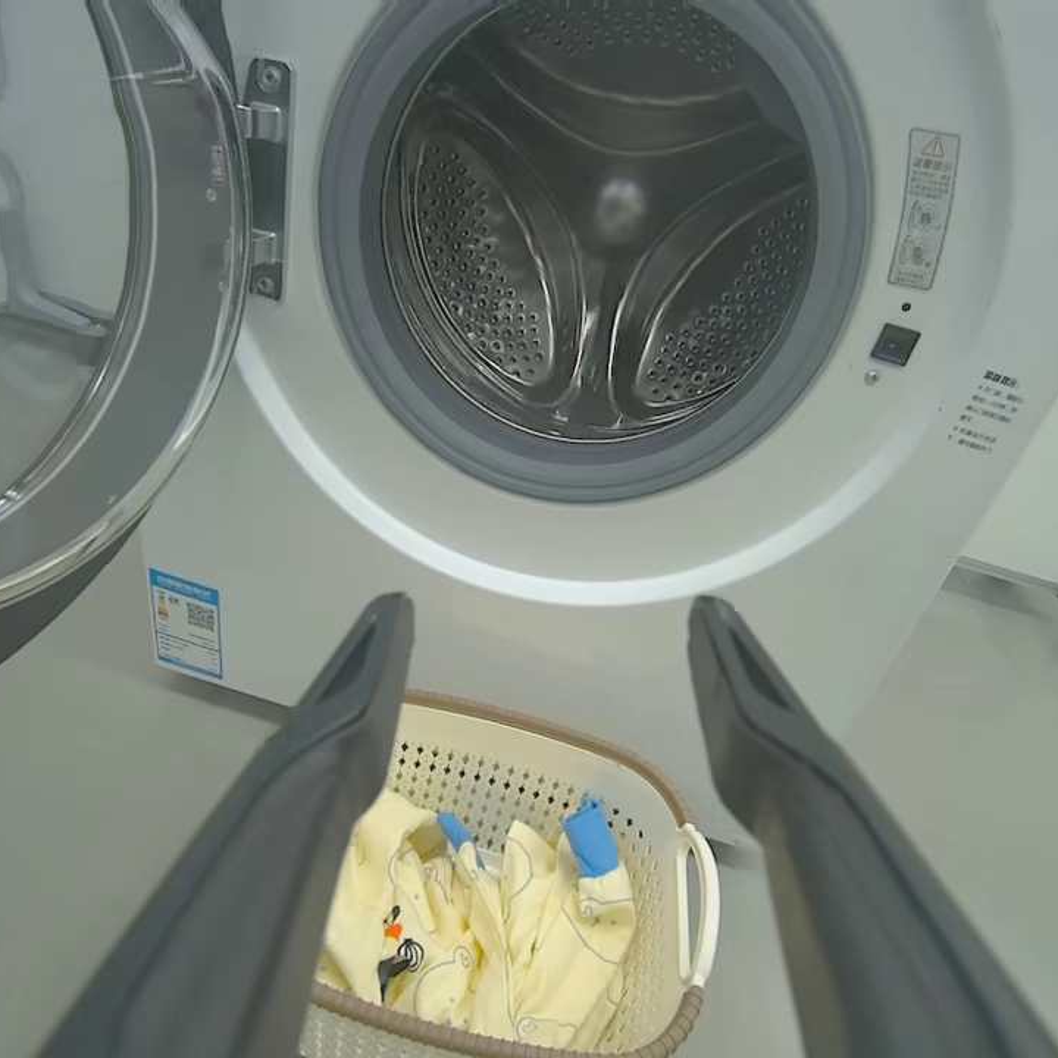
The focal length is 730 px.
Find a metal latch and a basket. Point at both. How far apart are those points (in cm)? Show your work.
Metal latch: pixel (262, 112), depth ≈ 40.8 cm
Basket: pixel (491, 766), depth ≈ 55.3 cm
Gap in the image plane ≈ 43.9 cm
Depth gap = 55.3 − 40.8 = 14.5 cm
Straight-line distance = √(gap in the image plane² + depth gap²) = √(43.9² + 14.5²) = 46.2 cm
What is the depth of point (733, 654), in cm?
9.3
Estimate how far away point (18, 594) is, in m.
0.257
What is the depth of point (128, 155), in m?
0.326
